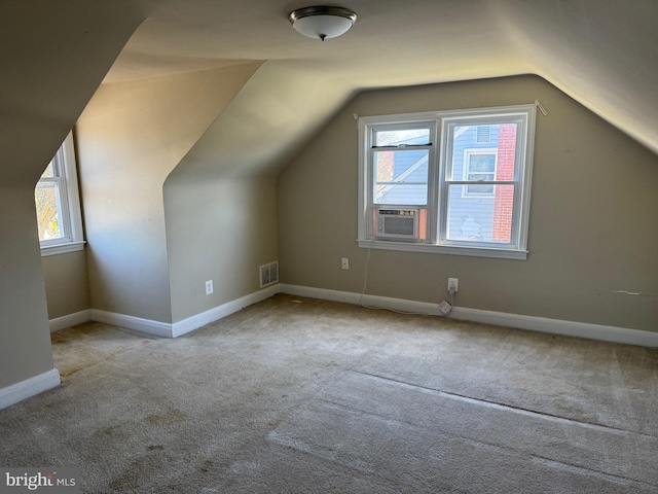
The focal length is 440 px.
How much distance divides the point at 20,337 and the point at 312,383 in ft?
5.76

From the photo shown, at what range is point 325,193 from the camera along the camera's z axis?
4.46 meters

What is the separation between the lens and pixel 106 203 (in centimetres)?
374

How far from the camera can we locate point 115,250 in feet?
12.4

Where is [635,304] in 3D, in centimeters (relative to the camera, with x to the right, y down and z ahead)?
(232, 43, 336)

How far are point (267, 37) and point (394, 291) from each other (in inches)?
104

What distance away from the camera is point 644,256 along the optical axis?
3.29 m

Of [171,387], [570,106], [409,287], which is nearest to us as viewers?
[171,387]

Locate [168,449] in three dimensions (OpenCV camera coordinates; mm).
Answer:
(-781, 981, 2154)

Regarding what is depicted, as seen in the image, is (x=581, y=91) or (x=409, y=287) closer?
(x=581, y=91)

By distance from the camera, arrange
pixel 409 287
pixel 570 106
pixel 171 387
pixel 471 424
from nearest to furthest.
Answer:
1. pixel 471 424
2. pixel 171 387
3. pixel 570 106
4. pixel 409 287

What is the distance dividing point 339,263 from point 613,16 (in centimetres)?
353

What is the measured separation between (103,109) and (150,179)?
0.77 meters

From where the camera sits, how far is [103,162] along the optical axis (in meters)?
3.70

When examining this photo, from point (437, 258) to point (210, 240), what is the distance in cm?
205

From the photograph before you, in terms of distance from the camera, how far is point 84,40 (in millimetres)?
1958

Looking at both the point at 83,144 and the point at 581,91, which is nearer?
the point at 581,91

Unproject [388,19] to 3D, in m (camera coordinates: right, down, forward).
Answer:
(0.28, -1.09, 2.12)

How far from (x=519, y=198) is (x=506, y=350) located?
1243mm

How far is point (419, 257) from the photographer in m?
4.11

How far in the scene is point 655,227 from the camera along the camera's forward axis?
10.6 ft

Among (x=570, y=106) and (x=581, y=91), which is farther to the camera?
(x=570, y=106)

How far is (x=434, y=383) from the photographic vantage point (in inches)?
110
